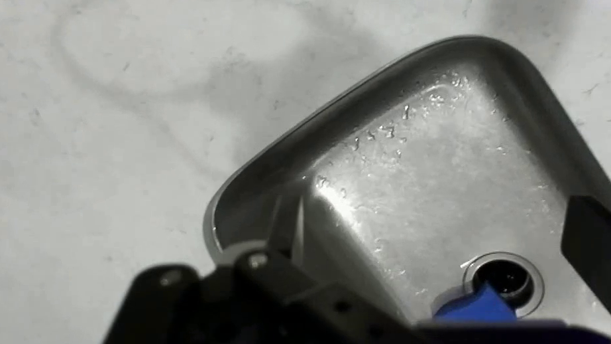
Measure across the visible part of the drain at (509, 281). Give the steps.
Real size ≈ 11.7 cm
Edge pixels: (471, 263), (541, 297)
Size in the image = √((541 - 471)² + (297 - 263)²) = 78 px
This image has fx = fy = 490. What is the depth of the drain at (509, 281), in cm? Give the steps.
Distance from the camera = focal length × real size / size in the image = 490 × 11.7 / 78 = 73.5 cm
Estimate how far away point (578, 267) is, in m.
0.153
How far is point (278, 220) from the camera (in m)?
0.135
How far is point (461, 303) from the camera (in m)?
0.765
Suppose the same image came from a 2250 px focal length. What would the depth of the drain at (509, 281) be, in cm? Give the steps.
Distance from the camera = focal length × real size / size in the image = 2250 × 11.7 / 78 = 337.5 cm
